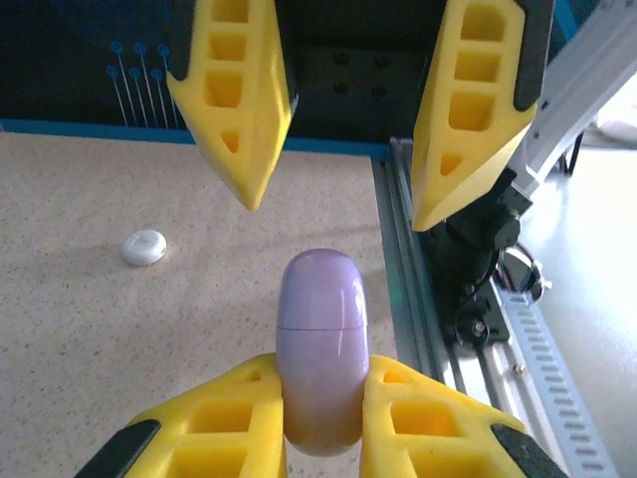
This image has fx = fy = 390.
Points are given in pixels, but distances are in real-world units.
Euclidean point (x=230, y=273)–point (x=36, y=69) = 51.9 centimetres
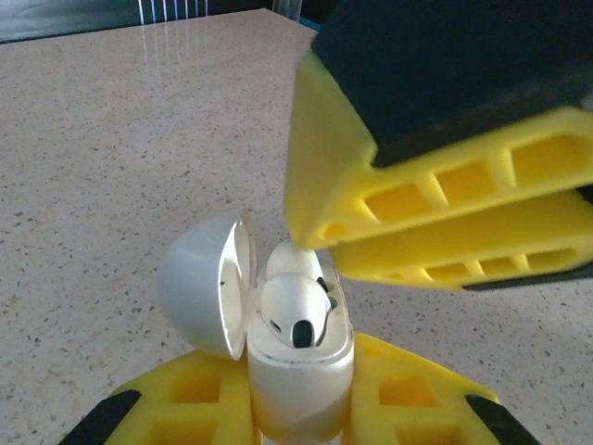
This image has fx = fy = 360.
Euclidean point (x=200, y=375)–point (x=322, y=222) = 3.8 centimetres
